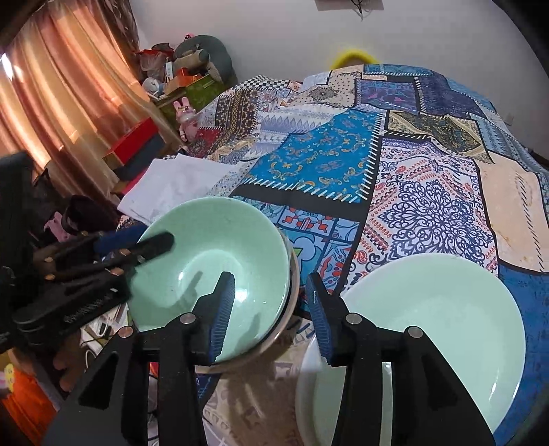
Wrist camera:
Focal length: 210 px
Locate a pale green bowl with one point.
(x=213, y=260)
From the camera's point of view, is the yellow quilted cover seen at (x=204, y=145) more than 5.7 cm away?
No yellow quilted cover in view, so I can't say.
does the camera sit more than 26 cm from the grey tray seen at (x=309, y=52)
I can't answer that: there isn't a grey tray in the photo.
